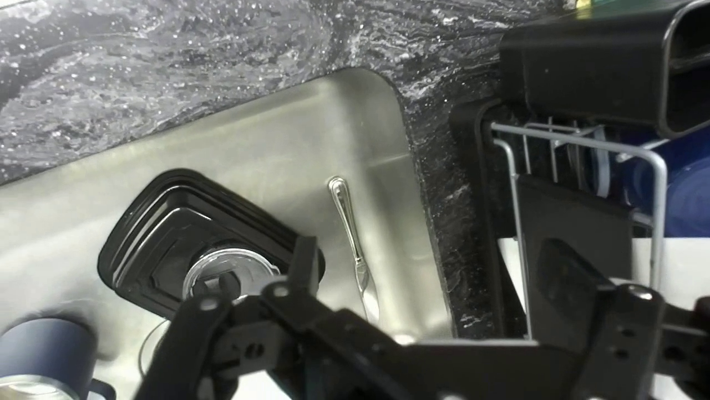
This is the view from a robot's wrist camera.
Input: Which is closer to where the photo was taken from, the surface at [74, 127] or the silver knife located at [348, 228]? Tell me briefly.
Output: The surface at [74, 127] is closer to the camera.
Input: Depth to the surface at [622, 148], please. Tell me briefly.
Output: The depth is 20.1 cm.
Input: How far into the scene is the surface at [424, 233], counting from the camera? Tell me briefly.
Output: Roughly 39.3 cm.
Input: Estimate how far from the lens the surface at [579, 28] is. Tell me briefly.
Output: 22.3 cm.
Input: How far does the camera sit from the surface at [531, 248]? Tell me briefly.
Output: Looks like 29.9 cm.
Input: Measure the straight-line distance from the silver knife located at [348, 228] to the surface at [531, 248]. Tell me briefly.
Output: approx 23.9 cm
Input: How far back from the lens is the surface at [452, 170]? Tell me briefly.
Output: It's about 34.8 cm away.
